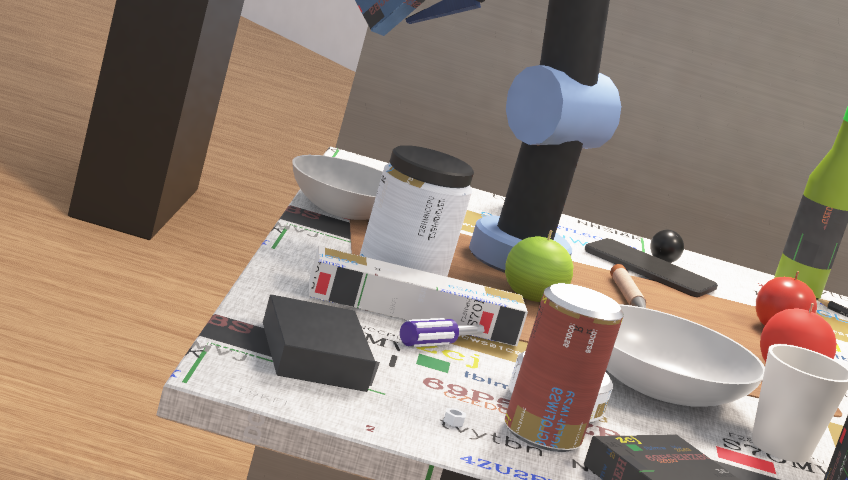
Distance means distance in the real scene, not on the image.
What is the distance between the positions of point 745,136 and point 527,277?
2.294ft

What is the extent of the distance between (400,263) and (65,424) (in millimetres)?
1147

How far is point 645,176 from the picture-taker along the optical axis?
2344mm

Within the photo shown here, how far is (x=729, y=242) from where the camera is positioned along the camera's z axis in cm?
235.7

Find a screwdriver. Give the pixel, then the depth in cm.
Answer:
(435,332), 153.6 cm

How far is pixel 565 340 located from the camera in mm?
1361

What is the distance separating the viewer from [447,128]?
235.2 cm

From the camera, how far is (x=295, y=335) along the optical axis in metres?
1.402

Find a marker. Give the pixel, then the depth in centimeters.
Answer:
(627,286), 184.8 centimeters

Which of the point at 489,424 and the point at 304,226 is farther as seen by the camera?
the point at 304,226

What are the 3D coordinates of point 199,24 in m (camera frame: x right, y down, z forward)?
(-0.442, -0.424, 3.427)

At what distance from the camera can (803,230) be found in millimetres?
2053

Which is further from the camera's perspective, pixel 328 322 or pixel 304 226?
pixel 304 226

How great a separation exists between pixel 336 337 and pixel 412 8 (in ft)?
2.252

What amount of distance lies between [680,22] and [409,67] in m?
0.364

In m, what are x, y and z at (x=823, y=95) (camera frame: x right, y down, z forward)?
(0.526, -0.190, 2.295)

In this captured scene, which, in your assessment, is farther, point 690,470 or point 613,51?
point 613,51

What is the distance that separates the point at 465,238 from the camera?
1908 millimetres

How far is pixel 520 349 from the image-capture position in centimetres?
160.8
